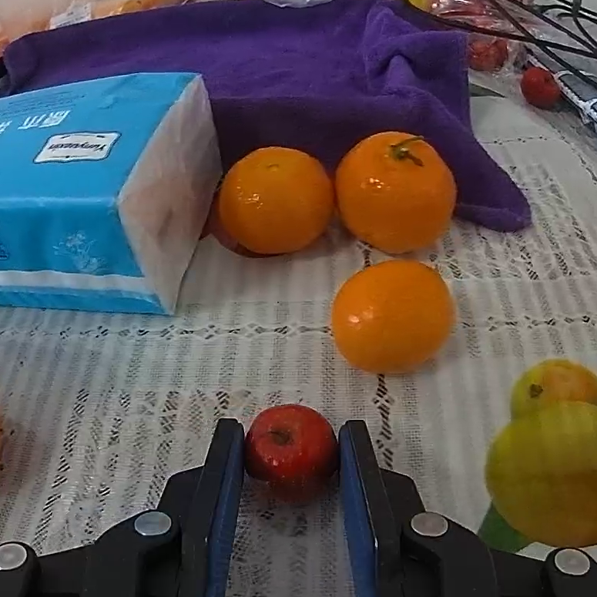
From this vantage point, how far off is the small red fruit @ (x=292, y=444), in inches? 4.2
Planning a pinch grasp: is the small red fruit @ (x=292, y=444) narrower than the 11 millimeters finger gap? No.
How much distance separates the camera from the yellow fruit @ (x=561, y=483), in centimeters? 11.2
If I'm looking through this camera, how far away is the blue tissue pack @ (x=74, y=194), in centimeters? 11.9
